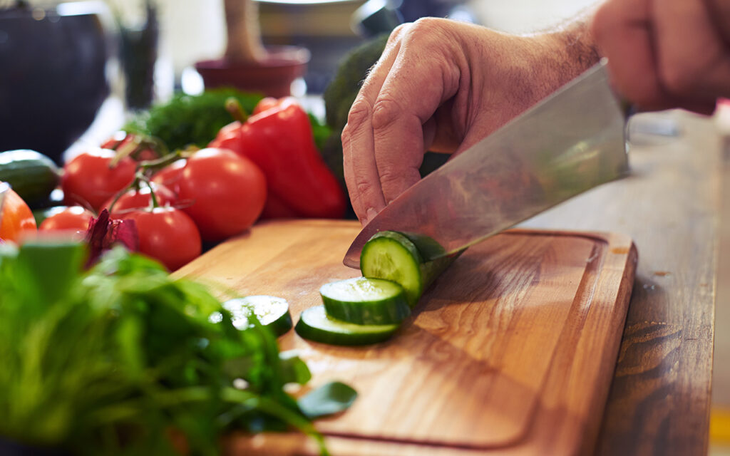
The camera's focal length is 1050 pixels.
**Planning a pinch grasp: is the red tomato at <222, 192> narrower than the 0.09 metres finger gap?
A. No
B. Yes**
B. Yes

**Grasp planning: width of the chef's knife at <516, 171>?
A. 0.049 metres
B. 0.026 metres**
A. 0.049 metres

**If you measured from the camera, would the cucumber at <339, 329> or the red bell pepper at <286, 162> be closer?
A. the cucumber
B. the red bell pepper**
A. the cucumber

